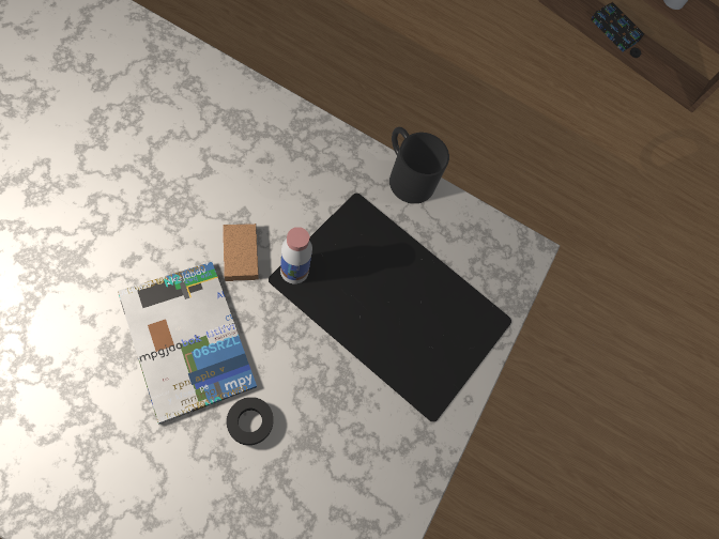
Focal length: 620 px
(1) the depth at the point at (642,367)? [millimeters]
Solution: 1664 millimeters or so.
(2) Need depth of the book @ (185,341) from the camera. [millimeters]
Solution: 878 millimeters.
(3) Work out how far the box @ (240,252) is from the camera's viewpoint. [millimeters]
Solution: The depth is 927 millimeters.
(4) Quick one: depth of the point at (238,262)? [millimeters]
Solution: Around 921 millimeters.
